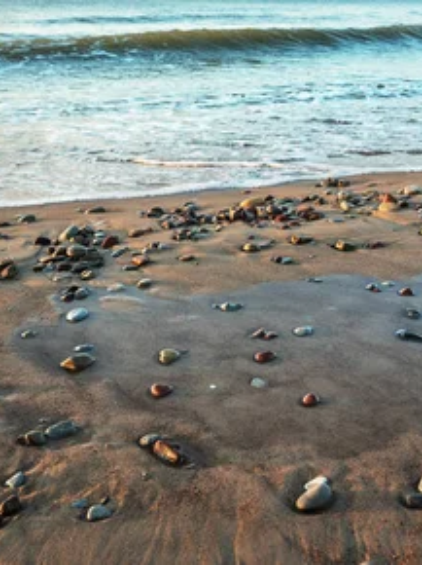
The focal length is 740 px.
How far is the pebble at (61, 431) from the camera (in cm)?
268.0
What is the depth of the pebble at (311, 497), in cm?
228.5
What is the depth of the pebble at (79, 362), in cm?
317.8
